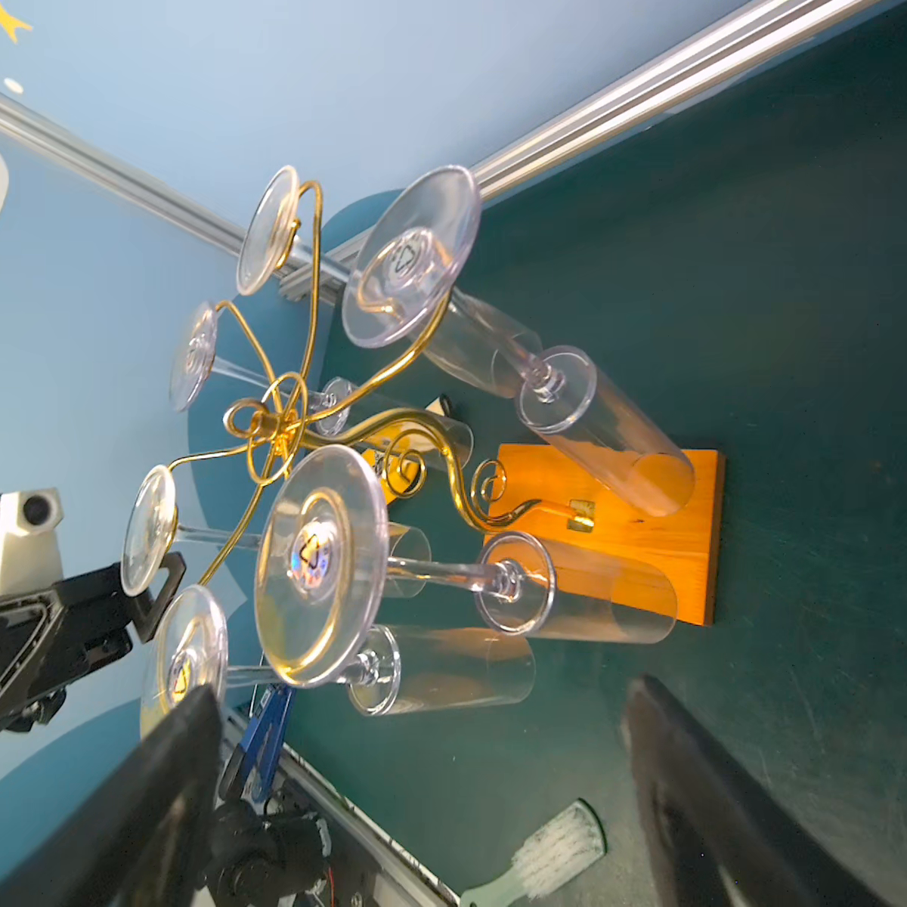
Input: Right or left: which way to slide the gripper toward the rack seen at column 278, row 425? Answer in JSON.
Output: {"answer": "left"}
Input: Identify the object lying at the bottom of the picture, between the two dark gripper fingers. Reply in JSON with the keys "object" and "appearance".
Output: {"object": "brush", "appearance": "pale green handle with whitish bristles"}
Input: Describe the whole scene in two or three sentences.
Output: Several clear stemmed glasses hang upside down from a curved gold metal rack with a wooden base, standing on a dark green surface. Blue walls and metal rails enclose the workspace, and a brush lies near the bottom. Dark gripper fingers reach in from the lower edge, and other robotic equipment is visible on the left.
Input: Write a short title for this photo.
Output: Clear Stemware on a Gold Rack
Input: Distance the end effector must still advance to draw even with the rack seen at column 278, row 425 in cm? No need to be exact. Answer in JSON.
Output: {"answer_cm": 17}
